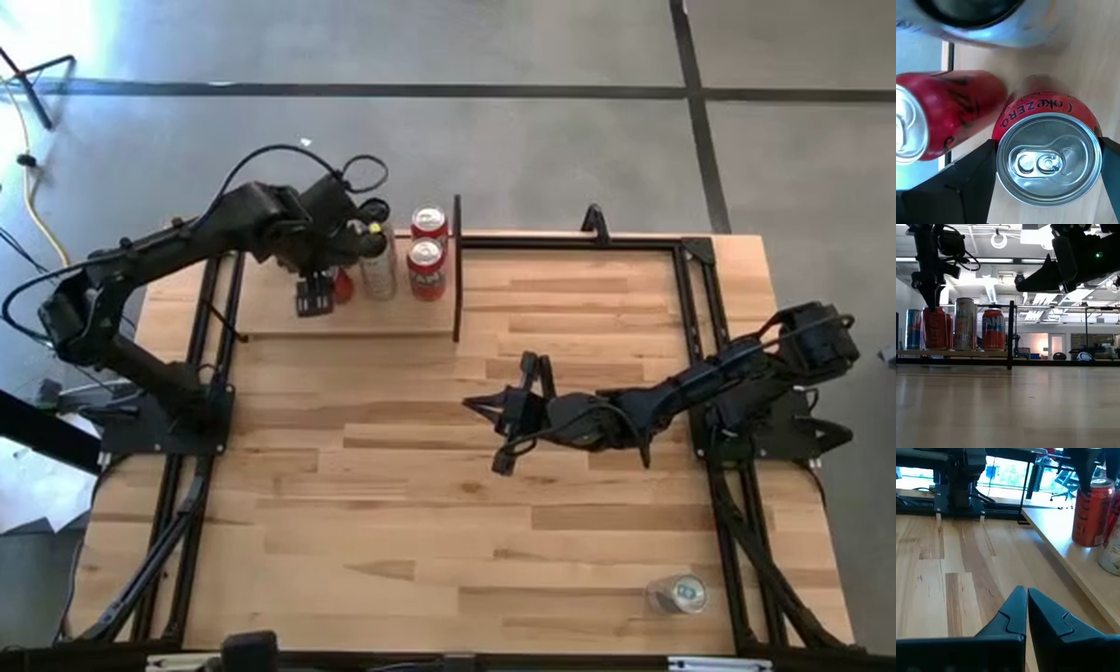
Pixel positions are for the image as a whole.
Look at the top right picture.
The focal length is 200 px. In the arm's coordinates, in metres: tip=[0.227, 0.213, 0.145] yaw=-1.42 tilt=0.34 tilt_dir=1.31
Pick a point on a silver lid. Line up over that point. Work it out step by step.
Silver lid: at (921, 124)
Going straight down, the gripper lands at: (1047, 148)
Offset right in the picture ≈ -0.069 m
Offset up in the picture ≈ 0.012 m
Picture right, in the arm's axes = (cos(yaw), sin(yaw)) = (cos(-1.42), sin(-1.42)) = (0.150, -0.989)
Picture up, in the arm's axes = (-sin(yaw), cos(yaw)) = (0.989, 0.150)
Move = offset right × picture right + offset up × picture up = -0.069 × (0.150, -0.989) + 0.012 × (0.989, 0.150) = (0.002, 0.070) m
New position = tip + move = (0.227, 0.213) + (0.002, 0.070) = (0.229, 0.283) m
Length of the move = √(0.002² + 0.070²) = 0.070 m
Already lined up (within 0.02 m)? 0.070 ≥ 0.02, so no
